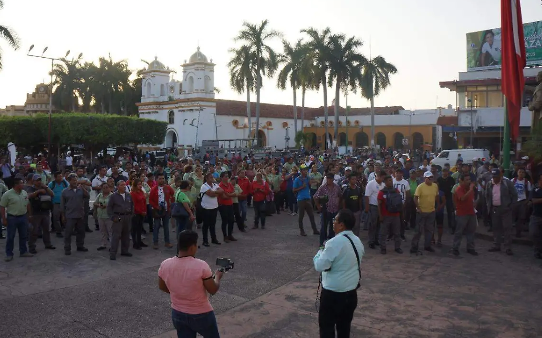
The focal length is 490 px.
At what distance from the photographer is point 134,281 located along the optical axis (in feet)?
26.3

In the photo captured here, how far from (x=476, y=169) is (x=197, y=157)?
24306 mm

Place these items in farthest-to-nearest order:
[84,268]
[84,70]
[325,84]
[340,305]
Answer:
1. [84,70]
2. [325,84]
3. [84,268]
4. [340,305]

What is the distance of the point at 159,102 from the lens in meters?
56.1

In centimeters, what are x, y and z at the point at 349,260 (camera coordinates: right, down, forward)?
(73, 85, 454)

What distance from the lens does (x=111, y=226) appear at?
9.76 metres

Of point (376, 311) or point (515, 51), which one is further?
point (515, 51)

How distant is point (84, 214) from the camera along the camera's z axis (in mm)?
11104

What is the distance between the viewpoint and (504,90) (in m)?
12.3

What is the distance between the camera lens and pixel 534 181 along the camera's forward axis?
12.7 m

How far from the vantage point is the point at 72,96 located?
61566mm

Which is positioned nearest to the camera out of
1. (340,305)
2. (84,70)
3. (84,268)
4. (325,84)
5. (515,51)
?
(340,305)

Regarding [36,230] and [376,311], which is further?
[36,230]

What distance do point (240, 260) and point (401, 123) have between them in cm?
5395

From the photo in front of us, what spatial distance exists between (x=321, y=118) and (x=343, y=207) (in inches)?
2346

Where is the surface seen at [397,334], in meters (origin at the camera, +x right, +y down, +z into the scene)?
(1.49, 1.96, 5.75)

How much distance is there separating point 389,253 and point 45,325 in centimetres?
641

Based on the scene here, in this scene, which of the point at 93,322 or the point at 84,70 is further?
the point at 84,70

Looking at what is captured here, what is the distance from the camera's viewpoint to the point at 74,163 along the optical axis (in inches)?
1285

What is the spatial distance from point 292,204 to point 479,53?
32197 mm

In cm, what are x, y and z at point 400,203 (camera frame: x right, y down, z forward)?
(253, 67, 958)

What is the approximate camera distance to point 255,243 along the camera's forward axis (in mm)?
11028

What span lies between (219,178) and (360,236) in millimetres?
3691
